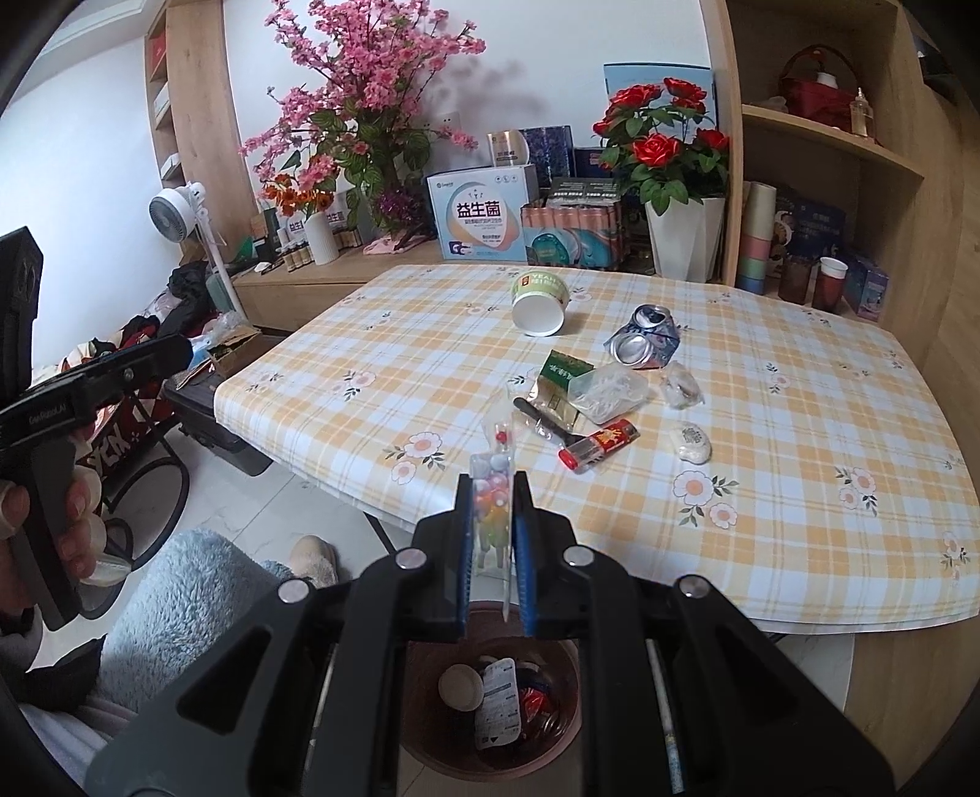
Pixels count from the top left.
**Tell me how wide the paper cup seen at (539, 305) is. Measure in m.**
About 0.075 metres, judging by the image.

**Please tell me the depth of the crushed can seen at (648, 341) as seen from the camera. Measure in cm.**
I'd estimate 43.5 centimetres.

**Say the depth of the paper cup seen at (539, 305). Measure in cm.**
The depth is 49.0 centimetres.

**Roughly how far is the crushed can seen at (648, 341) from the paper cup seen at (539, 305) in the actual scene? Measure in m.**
About 0.150 metres.

